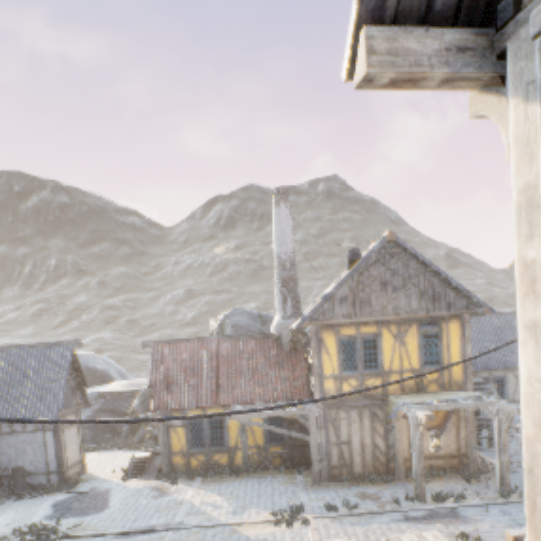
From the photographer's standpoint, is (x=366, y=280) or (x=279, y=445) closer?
(x=366, y=280)

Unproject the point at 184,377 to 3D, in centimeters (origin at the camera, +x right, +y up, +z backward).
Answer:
(-373, -481, -2575)

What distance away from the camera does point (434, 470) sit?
70.2 ft

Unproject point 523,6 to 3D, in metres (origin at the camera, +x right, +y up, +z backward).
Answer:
(1.38, 1.38, -3.67)

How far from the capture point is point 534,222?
10.9 feet

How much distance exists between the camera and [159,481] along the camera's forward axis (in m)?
23.9

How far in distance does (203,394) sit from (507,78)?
2277cm

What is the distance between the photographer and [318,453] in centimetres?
2195

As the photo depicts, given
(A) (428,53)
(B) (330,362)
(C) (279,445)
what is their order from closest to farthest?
(A) (428,53), (B) (330,362), (C) (279,445)

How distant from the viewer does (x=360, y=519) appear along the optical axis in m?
16.8

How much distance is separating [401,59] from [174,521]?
1734 cm

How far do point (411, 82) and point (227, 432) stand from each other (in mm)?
22513

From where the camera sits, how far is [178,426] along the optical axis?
24272 millimetres

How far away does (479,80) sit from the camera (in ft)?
12.9

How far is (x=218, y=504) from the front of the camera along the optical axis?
1967 centimetres

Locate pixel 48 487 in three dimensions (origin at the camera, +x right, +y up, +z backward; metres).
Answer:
(-9.13, -8.97, -23.56)

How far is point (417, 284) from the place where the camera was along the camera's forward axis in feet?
72.9

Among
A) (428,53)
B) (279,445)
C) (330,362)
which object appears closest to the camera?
(428,53)

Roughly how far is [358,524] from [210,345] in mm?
12431

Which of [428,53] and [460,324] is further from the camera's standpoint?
[460,324]

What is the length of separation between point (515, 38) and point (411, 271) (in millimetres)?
19200

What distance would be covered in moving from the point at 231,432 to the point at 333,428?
200 inches
